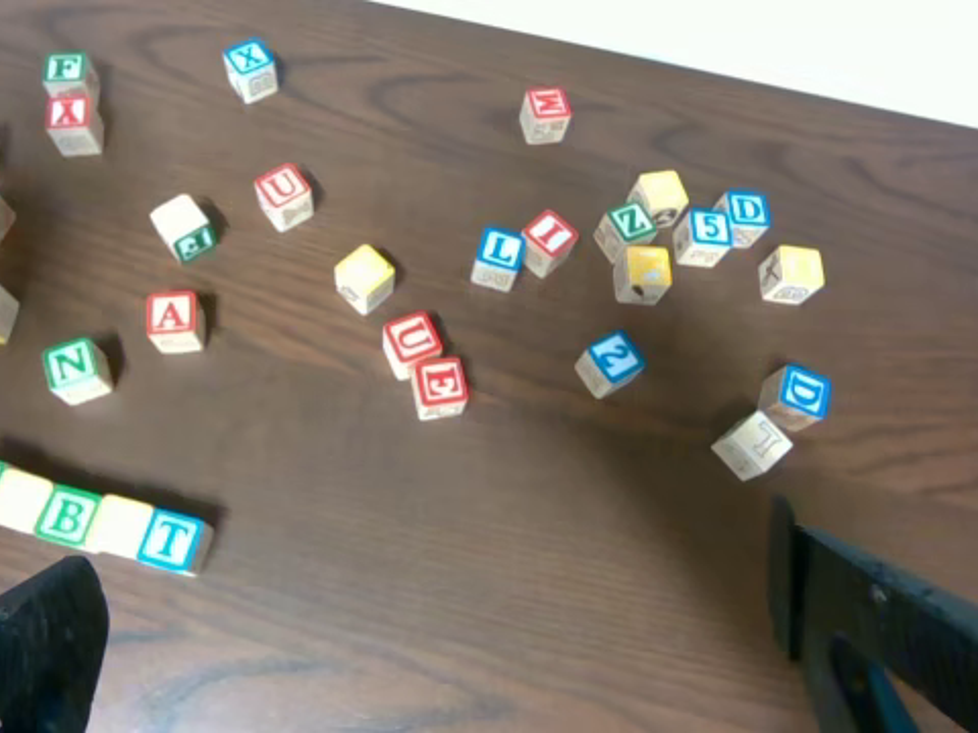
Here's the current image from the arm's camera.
Prompt: How far does the hand have to reach forward to get level with the plain yellow-faced wooden cube at pixel x=123, y=520? (Unit: millimetres)
Response: 231 millimeters

Prompt: From the wrist camera, does the plain yellow-faced wooden cube at pixel x=123, y=520 show up left or right of the gripper?
Response: left

